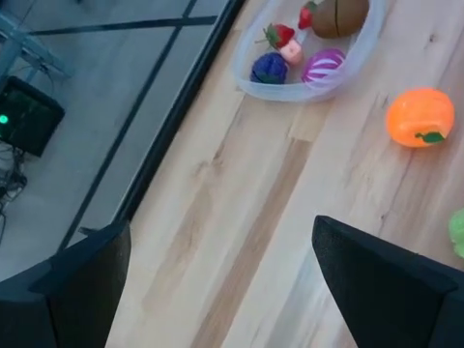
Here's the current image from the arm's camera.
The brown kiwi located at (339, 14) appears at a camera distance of 36.6 centimeters.
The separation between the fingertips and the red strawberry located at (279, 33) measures 40.5 centimeters.
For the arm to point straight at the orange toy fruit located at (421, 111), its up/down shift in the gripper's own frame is 1.6 centimeters up.
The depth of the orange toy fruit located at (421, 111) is 27.9 centimeters.
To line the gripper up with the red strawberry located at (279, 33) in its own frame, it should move 11.1 centimeters to the right and 9.6 centimeters up.
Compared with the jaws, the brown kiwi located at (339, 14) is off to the right.
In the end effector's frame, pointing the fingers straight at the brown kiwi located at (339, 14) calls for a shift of 16.3 centimeters to the right and 11.1 centimeters up.
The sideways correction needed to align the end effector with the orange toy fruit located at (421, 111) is 19.7 centimeters to the right.
